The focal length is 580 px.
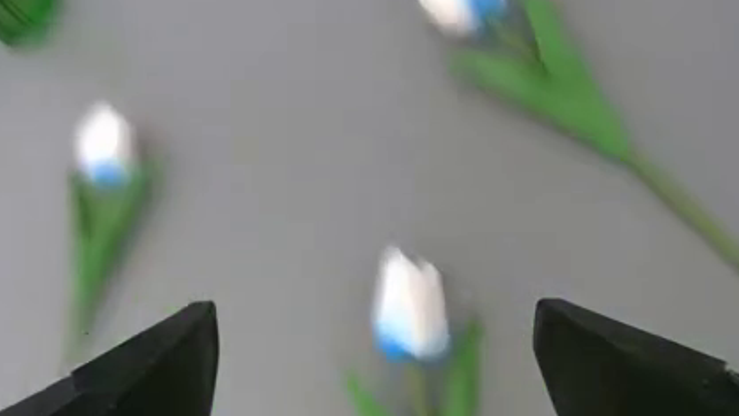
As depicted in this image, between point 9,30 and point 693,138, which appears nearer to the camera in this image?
point 693,138

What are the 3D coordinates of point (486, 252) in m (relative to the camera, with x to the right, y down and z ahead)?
(0.053, 0.021, 0.270)

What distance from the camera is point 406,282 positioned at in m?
0.265

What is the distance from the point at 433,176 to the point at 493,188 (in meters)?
0.030

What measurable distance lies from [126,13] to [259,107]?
0.500ft

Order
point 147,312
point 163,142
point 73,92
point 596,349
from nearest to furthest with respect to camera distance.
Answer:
point 596,349 → point 147,312 → point 163,142 → point 73,92

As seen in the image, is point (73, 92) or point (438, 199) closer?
point (438, 199)

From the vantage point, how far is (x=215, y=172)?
333 mm

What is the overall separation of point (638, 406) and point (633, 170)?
0.205 meters

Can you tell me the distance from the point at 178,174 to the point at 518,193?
7.77 inches

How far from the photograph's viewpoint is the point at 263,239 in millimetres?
308

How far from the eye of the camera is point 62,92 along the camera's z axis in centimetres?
40.1

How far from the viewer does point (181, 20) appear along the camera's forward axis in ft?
1.263

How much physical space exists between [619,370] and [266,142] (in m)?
0.271

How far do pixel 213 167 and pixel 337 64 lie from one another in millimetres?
94

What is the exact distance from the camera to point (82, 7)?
42.6cm

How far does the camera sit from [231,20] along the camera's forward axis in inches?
14.57

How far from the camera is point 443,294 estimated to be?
10.56 inches

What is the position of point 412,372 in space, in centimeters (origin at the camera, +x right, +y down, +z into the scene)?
(1.9, 7.5, 26.0)

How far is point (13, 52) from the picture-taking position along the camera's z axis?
43.7cm

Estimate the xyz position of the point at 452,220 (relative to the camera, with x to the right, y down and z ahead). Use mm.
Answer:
(39, 6, 279)

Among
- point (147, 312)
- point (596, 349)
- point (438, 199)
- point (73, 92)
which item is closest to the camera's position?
point (596, 349)

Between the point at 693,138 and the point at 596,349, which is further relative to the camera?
the point at 693,138
